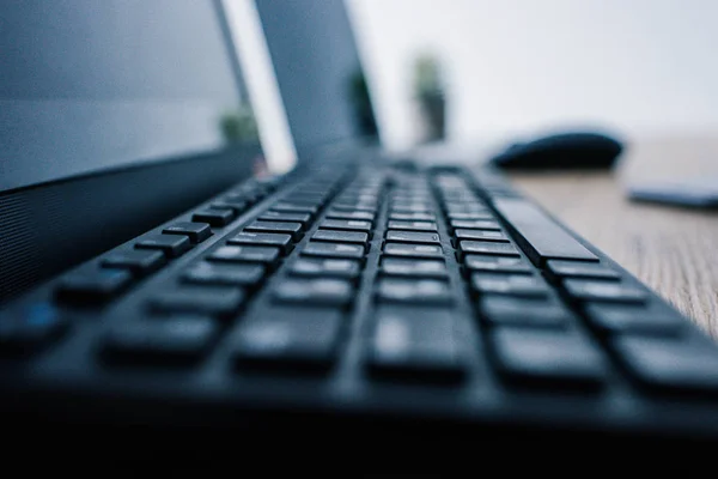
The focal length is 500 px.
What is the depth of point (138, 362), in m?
0.09
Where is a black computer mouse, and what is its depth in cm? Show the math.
Pixel: (563, 152)
Edges: (492, 158), (622, 147)
Span in pixels = √((622 − 492)² + (158 − 147)²) = 130 px
Physical span ≈ 8.8 cm
Depth = focal length × physical span ÷ span in pixels = 500 × 8.8 ÷ 130 = 33.8 cm
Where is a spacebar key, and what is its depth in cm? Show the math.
Pixel: (540, 232)
Edges: (493, 201), (597, 260)
Span in pixels = √((597 − 493)² + (260 − 201)²) = 120 px
Physical span ≈ 3.6 cm
Depth = focal length × physical span ÷ span in pixels = 500 × 3.6 ÷ 120 = 15.0 cm
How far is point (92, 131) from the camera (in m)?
0.16
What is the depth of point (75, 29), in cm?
16.1
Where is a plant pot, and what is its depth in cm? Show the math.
Pixel: (433, 115)
Edges: (431, 94), (436, 140)
Span in pixels = √((436 − 431)² + (140 − 94)²) = 46 px
Physical span ≈ 5.2 cm
Depth = focal length × physical span ÷ span in pixels = 500 × 5.2 ÷ 46 = 56.5 cm
